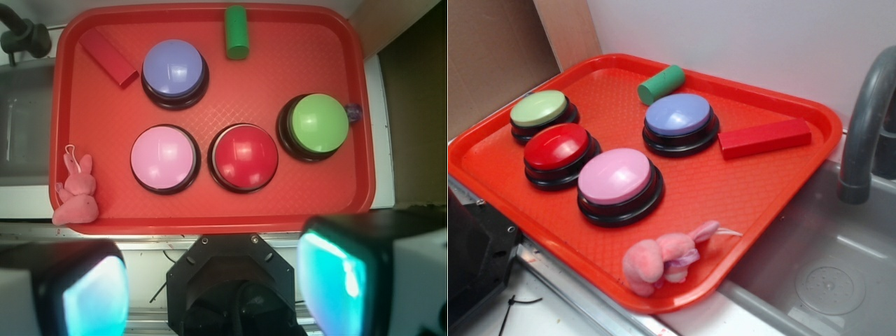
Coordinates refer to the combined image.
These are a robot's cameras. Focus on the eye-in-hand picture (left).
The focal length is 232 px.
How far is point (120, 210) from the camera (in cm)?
29.8
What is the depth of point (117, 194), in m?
0.299
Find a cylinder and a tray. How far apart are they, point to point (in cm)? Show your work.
Cylinder: at (237, 31), depth: about 29.3 cm
Tray: at (211, 218), depth: about 29.8 cm
Difference across the image: about 24.4 cm
Depth difference = 29.8 - 29.3 = 0.5 cm
Total distance = sqrt(difference across the image^2 + depth difference^2) = sqrt(24.4^2 + 0.5^2) = 24.4 cm
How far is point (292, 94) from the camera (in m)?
0.305
